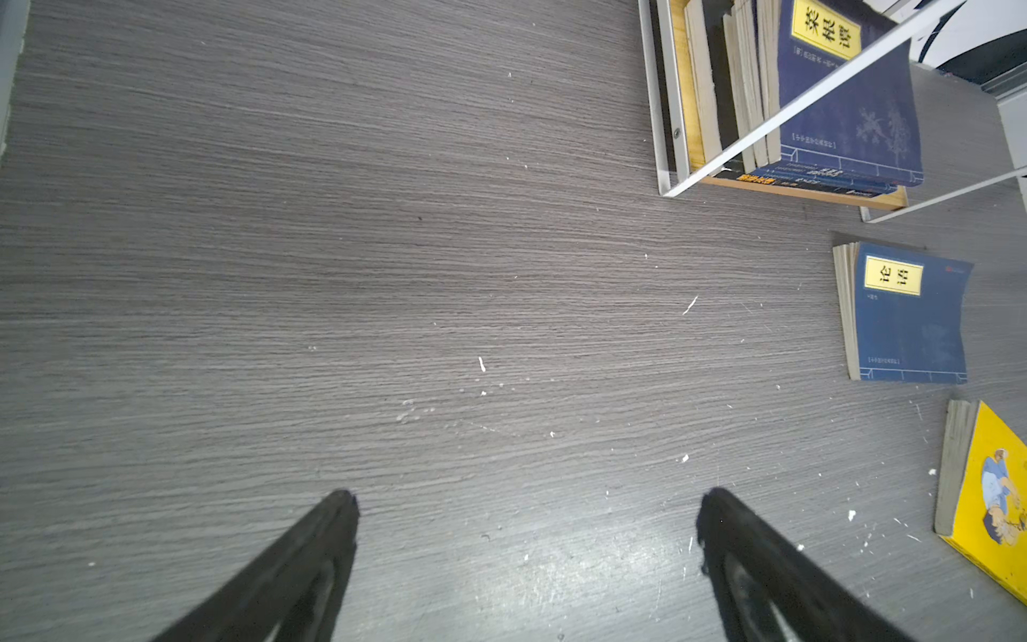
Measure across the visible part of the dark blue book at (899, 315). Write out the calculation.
Actual size ≈ 13.1 cm
Endpoints: (896, 381), (903, 250)
Size in the image = √((903 − 896)² + (381 − 250)²) = 131 px
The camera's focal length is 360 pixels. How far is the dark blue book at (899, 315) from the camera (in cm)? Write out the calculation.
Distance from the camera = focal length × actual size / size in the image = 360 × 13.1 / 131 = 36.0 cm
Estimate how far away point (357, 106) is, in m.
0.243
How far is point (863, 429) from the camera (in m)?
0.355
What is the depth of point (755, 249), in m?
0.345
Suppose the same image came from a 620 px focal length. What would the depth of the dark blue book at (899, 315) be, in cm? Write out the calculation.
Distance from the camera = focal length × actual size / size in the image = 620 × 13.1 / 131 = 62.0 cm
